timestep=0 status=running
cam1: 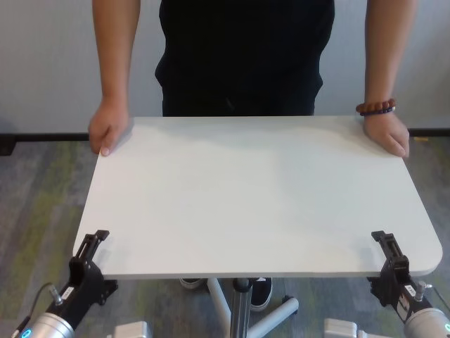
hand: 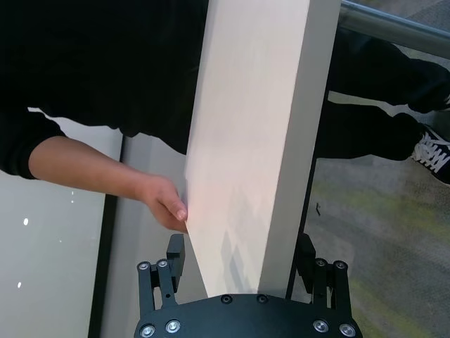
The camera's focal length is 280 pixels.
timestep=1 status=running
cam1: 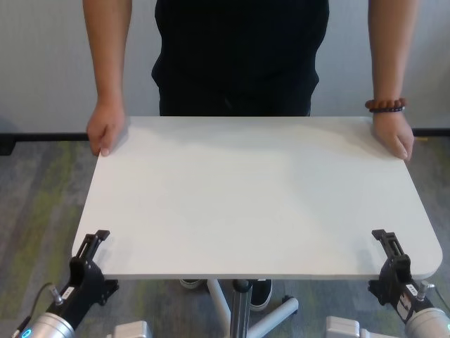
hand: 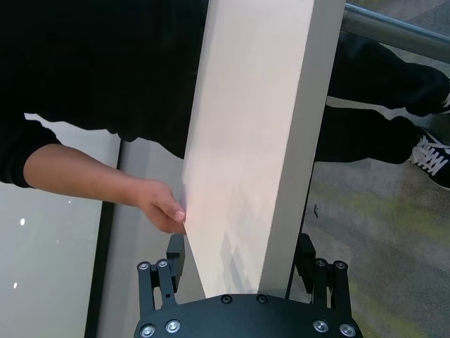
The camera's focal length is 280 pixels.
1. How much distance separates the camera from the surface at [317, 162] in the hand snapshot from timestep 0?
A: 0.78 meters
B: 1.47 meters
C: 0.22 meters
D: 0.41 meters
B
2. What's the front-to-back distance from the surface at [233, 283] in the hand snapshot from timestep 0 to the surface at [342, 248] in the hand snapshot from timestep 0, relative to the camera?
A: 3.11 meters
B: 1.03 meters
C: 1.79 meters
B
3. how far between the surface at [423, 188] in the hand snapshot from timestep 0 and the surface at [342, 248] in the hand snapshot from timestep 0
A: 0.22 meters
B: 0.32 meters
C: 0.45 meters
C
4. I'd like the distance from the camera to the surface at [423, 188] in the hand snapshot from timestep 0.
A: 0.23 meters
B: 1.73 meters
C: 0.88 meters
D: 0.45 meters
C
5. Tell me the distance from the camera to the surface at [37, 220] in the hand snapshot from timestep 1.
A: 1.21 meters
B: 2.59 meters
A
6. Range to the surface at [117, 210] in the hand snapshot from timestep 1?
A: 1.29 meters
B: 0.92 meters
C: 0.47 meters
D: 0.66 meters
A
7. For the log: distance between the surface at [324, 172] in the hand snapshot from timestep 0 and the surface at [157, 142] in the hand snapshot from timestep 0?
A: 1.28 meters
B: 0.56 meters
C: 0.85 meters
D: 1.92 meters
C
